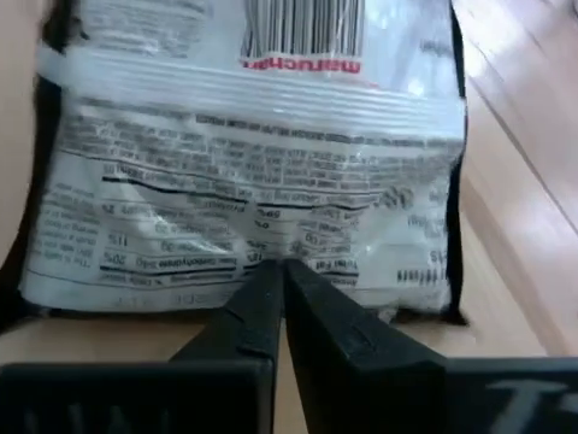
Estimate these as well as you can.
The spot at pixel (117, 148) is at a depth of 4 inches.
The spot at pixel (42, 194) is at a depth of 3 inches.
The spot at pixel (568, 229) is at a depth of 7 inches.
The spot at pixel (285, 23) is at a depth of 4 inches.
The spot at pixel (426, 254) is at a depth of 4 inches.
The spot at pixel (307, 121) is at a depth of 4 inches.
